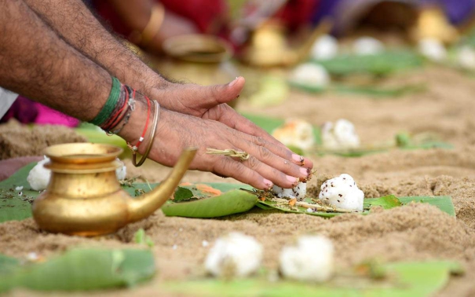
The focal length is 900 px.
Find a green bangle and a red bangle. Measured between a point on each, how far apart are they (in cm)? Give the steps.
Green bangle: pixel (108, 104), depth ~ 96.7 cm
Red bangle: pixel (145, 128), depth ~ 97.6 cm
Gap across the image ~ 4.6 cm
Depth gap = 97.6 - 96.7 = 0.9 cm
Total distance = sqrt(gap across the image**2 + depth gap**2) = sqrt(4.6**2 + 0.9**2) = 4.7 cm
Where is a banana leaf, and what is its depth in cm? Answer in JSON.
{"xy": [368, 204], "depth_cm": 105.6}
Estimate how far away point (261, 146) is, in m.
1.025
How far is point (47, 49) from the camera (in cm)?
93.2
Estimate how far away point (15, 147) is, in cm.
124.4
